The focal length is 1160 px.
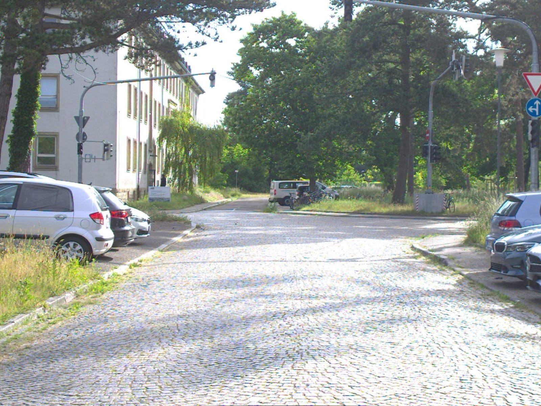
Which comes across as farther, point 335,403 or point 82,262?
point 82,262

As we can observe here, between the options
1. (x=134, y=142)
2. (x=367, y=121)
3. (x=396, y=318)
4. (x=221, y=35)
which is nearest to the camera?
(x=396, y=318)

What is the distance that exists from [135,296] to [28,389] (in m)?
7.49

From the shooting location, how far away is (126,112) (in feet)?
225

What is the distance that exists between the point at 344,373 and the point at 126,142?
6009 centimetres

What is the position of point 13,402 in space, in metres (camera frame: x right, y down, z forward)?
(-1.84, 1.42, 8.31)

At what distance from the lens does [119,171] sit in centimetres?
6871

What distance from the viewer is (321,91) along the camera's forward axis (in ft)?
244

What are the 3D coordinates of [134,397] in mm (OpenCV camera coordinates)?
(-985, 1398, 8404)

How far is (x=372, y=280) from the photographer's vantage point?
19.0m

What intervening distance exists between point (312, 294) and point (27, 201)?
587 cm

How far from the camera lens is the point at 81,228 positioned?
19.6 meters

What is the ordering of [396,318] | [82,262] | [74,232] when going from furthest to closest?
1. [74,232]
2. [82,262]
3. [396,318]

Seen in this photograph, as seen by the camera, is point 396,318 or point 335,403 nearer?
point 335,403

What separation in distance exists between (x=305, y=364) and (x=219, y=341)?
4.85 ft

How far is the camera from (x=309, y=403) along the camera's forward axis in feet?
26.6

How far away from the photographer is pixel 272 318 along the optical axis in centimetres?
1316

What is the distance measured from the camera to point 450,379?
9.47 meters

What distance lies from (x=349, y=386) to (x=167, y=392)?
56.6 inches

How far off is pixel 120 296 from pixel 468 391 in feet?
27.4

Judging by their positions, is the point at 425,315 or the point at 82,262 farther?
the point at 82,262

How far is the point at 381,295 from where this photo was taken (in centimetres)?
1637

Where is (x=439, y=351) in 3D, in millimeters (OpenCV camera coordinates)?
(1607, 1397, 11004)
